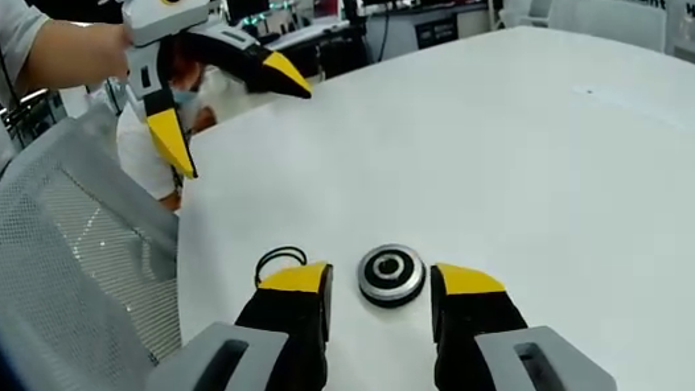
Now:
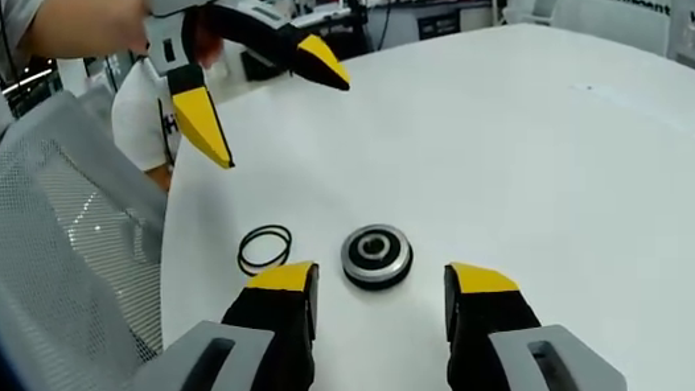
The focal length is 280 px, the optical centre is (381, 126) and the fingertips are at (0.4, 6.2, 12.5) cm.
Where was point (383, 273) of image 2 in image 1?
[398, 292]
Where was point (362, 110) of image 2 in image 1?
[362, 121]
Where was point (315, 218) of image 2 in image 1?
[327, 238]
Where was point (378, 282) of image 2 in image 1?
[394, 300]
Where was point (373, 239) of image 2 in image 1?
[387, 259]
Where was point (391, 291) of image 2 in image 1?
[406, 308]
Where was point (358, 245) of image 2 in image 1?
[373, 265]
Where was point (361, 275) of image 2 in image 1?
[377, 294]
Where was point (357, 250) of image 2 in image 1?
[372, 270]
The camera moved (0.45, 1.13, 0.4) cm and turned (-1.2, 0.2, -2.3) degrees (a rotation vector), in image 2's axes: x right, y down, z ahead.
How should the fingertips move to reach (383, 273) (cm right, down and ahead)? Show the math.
In image 1: (398, 292)
Lens distortion: too large to triangulate
Depth by eye ≈ 14.0 cm
Right of the camera ≈ 0.1 cm
Down from the camera ≈ 8.1 cm
From the fingertips = (right, down, depth) - fingertips = (0.1, 8.1, 14.0) - (0.4, 6.2, 12.5) = (-0.3, 1.9, 1.5) cm
Between the fingers? no
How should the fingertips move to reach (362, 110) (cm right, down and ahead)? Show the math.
In image 1: (362, 121)
Lens distortion: small
Without the rotation = (362, 121) rotated by (1.2, -0.2, 2.3) degrees = (361, 114)
Disparity in y = 114 - 110 = 4 px, too small to triangulate
Depth by eye ≈ 37.8 cm
Right of the camera = (x - centre x) · depth / focal length = (362 - 381) · 37.8 / 280 = -2.6 cm
Down from the camera = (y - centre y) · depth / focal length = (110 - 126) · 37.8 / 280 = -2.2 cm
From the fingertips = (right, down, depth) - fingertips = (-2.6, -2.2, 37.8) - (0.4, 6.2, 12.5) = (-3.0, -8.4, 25.3) cm
Between the fingers? no
